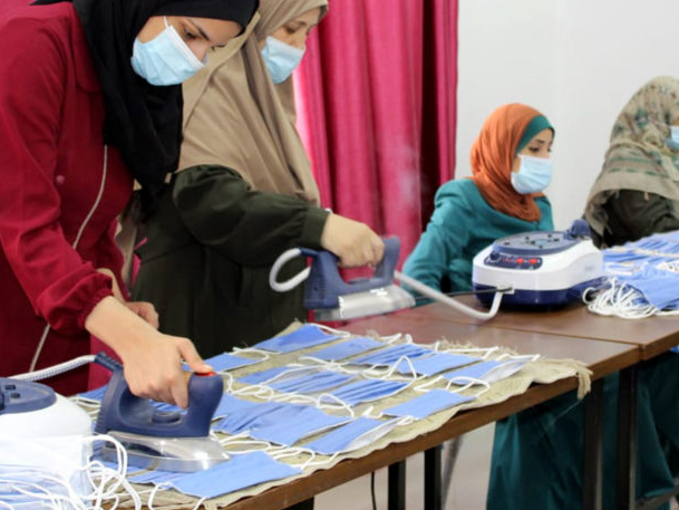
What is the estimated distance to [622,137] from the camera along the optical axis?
385 cm

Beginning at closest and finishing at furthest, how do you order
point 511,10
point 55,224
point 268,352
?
point 55,224, point 268,352, point 511,10

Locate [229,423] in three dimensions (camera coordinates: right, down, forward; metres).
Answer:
(-0.15, 0.22, 1.49)

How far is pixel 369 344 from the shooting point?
1.94 meters

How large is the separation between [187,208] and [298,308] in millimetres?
310

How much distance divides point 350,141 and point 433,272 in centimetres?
95

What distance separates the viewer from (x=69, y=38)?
1.60 meters

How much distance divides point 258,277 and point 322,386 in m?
0.57

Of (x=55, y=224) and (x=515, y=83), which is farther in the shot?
(x=515, y=83)

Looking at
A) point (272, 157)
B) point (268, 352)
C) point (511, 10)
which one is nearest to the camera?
point (268, 352)

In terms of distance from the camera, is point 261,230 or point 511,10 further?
point 511,10

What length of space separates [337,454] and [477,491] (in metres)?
2.04

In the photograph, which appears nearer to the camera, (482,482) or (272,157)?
(272,157)

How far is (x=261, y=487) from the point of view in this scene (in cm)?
127

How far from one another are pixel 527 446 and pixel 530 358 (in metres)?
0.81

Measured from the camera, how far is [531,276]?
230 centimetres

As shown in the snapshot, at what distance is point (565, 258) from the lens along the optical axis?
2.34m

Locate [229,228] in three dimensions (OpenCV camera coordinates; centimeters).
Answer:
(-21, -5, 209)

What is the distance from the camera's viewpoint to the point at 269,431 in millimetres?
1464

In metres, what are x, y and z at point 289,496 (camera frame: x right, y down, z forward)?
(-0.06, 0.28, 1.30)

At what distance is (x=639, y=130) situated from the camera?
12.6 ft

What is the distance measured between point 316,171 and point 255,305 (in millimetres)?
1435

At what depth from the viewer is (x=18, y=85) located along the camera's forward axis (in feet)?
4.90
